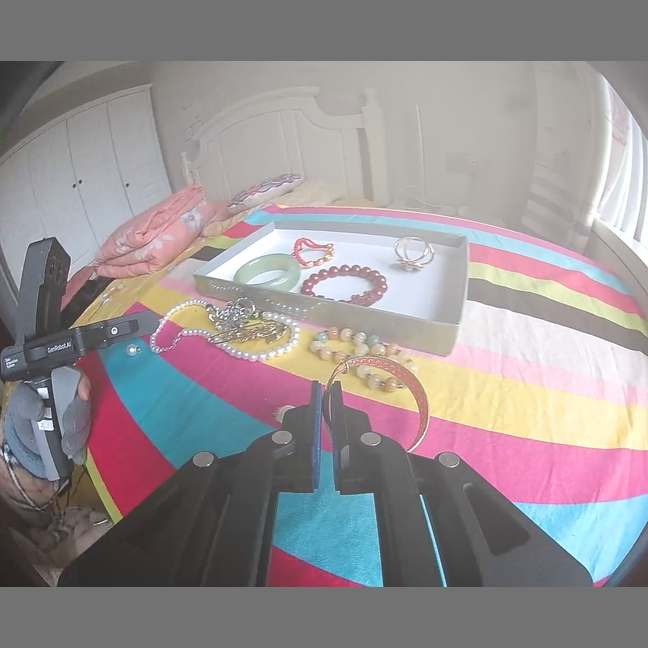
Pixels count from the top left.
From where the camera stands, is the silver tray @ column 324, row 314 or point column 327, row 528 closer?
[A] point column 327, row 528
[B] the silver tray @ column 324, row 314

A

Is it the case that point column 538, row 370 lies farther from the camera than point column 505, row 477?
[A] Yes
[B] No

A

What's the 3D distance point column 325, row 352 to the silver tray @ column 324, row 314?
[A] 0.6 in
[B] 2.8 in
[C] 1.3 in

C

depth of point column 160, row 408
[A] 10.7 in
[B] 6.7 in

B

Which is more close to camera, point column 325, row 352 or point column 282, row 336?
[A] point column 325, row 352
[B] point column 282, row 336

A

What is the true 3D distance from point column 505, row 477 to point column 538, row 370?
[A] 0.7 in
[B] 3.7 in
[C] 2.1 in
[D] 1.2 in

B

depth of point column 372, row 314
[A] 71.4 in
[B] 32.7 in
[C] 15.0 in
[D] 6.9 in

D

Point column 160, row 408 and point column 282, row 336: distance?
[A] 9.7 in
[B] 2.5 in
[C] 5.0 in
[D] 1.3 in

C

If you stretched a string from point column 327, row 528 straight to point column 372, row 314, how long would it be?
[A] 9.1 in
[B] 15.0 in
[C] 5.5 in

C

